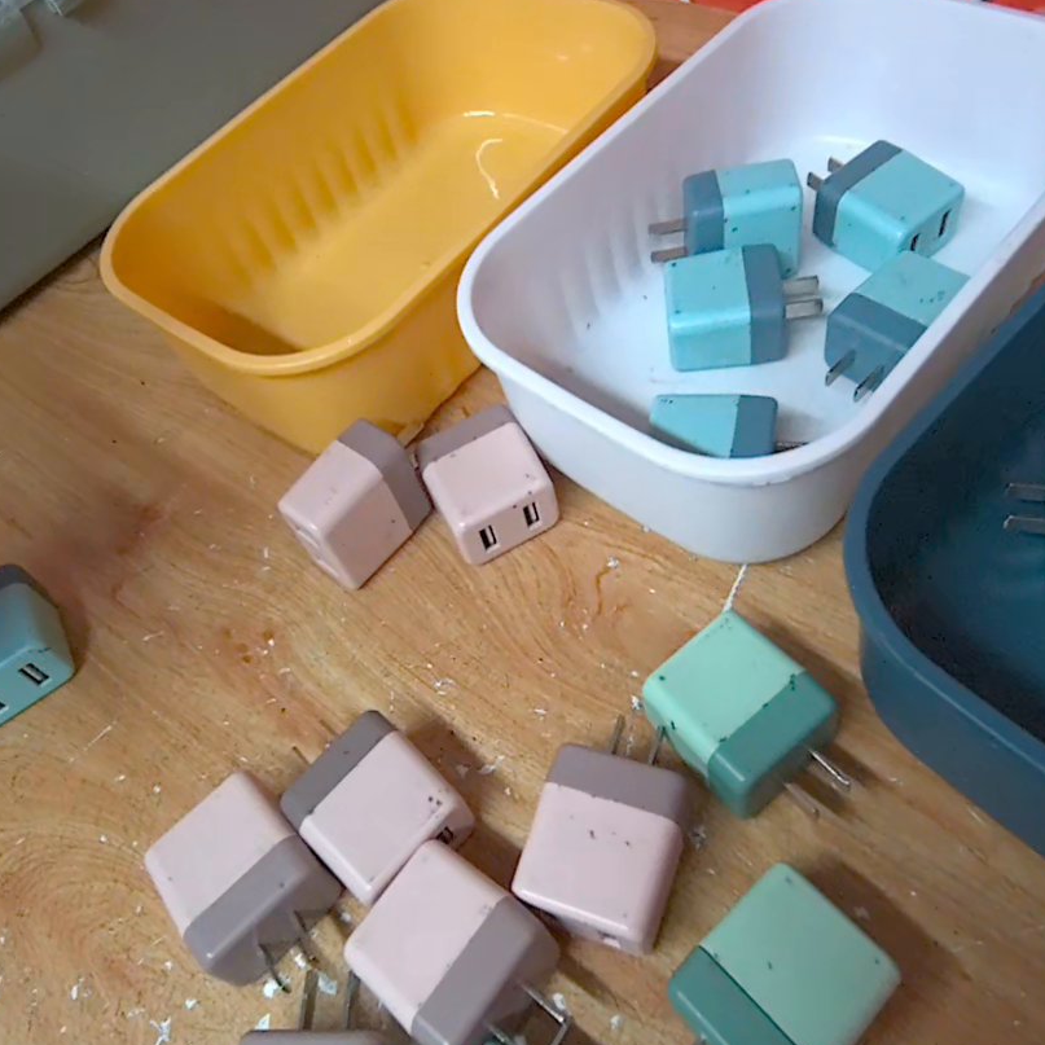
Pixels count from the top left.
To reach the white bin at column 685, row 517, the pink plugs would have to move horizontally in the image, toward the right.
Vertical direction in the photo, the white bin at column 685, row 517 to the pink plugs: down.
